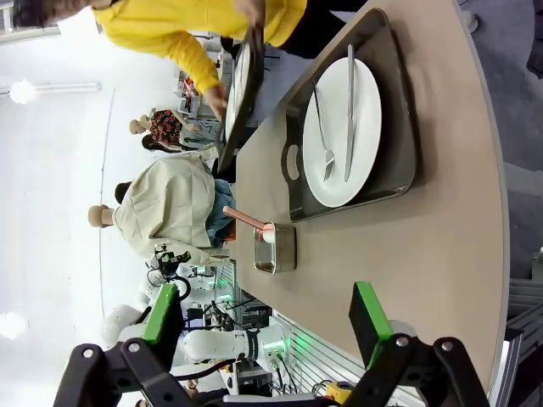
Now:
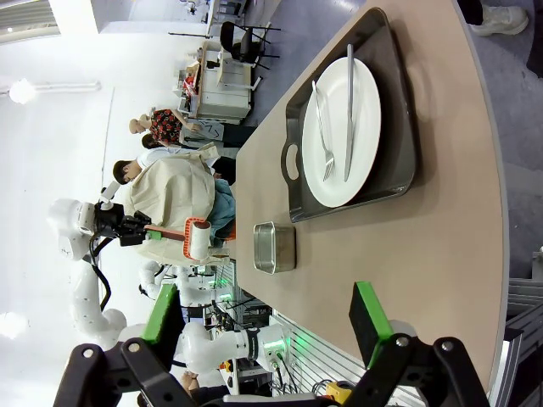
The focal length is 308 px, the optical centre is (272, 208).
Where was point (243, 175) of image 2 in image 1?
[244, 176]
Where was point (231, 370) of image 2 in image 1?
[230, 370]
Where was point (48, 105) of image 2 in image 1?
[48, 105]
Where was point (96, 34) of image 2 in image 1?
[96, 34]
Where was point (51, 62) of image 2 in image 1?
[51, 62]
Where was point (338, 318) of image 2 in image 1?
[338, 318]
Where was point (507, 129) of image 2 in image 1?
[507, 130]
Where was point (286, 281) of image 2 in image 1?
[286, 282]
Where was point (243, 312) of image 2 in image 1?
[242, 313]
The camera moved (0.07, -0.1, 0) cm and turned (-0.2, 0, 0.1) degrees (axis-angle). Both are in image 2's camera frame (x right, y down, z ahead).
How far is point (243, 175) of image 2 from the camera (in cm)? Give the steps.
Same point in image 1: (244, 176)
Lens distortion: small
Corrected for the turn = (244, 176) rotated by (0.2, 0, -0.1) degrees = (244, 175)
Parallax in x = 244 - 243 = 1 px, too small to triangulate
Estimated depth ≈ 123.5 cm
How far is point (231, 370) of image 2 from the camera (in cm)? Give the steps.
Same point in image 1: (230, 370)
Lens distortion: too large to triangulate
Estimated depth ≈ 211.4 cm
